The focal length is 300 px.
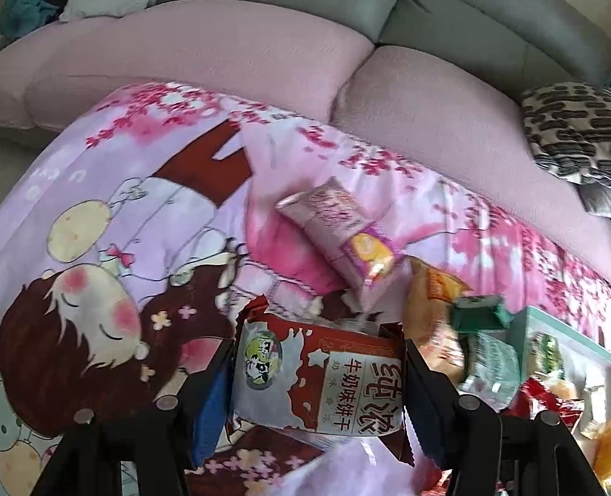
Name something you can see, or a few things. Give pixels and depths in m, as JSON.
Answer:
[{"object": "cartoon-print cloth", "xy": [122, 227], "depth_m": 0.212}, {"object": "brown-and-white milk biscuit packet", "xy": [316, 386], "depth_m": 0.095}]

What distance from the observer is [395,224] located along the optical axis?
0.278 metres

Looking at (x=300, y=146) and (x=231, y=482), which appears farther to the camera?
(x=300, y=146)

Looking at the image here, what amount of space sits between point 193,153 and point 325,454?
11.21 inches

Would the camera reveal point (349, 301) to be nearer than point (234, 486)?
No

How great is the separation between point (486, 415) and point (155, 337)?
7.97 inches

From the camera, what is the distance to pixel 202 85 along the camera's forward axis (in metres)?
0.376

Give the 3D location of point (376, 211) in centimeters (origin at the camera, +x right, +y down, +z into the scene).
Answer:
(6.9, -3.6, 28.2)

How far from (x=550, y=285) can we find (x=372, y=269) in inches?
10.97

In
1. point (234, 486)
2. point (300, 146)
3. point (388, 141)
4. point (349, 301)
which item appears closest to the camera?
point (234, 486)

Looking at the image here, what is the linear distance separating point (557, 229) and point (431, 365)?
386 mm

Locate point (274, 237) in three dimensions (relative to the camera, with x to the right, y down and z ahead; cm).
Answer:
(-2.6, -0.8, 24.1)

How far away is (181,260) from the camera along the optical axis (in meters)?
0.214

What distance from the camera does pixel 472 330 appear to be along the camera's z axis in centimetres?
18.0

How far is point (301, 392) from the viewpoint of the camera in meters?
0.094

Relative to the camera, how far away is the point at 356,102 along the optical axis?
0.428m

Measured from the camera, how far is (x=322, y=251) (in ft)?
0.774

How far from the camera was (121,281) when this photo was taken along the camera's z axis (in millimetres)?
194
